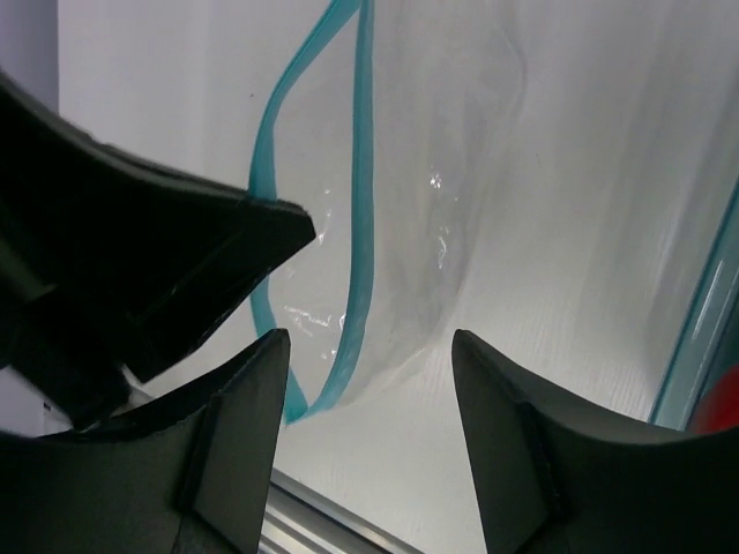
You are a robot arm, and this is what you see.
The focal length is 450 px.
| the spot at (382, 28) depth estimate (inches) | 13 |
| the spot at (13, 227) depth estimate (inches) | 4 |
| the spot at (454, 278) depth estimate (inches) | 13 |
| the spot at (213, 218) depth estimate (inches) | 6 |
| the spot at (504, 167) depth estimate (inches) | 12 |
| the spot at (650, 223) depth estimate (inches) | 10 |
